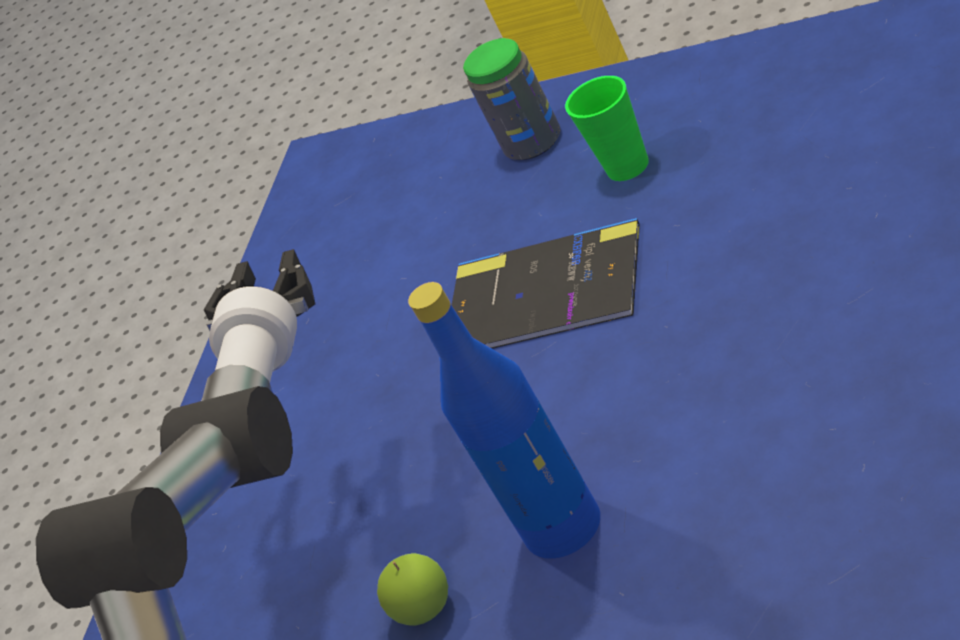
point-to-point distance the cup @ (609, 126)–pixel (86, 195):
2.71m
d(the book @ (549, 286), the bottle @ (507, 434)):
0.40m
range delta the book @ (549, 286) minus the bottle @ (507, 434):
0.37m
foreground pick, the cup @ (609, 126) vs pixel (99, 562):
pixel (99, 562)
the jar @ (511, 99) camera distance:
1.98m
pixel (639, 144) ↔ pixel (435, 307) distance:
0.58m
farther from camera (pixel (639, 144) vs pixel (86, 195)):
pixel (86, 195)
